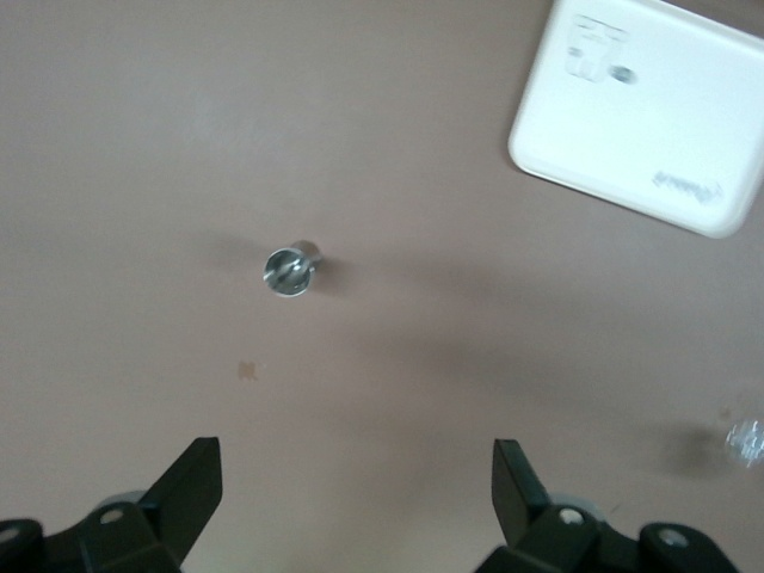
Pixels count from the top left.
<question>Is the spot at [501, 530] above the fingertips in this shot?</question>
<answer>No.</answer>
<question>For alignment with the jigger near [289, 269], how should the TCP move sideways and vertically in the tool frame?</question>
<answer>Left 8.5 cm, then up 5.8 cm.</answer>
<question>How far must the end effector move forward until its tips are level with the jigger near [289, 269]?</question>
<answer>30.0 cm.</answer>
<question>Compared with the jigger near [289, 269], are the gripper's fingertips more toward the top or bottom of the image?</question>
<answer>Bottom.</answer>
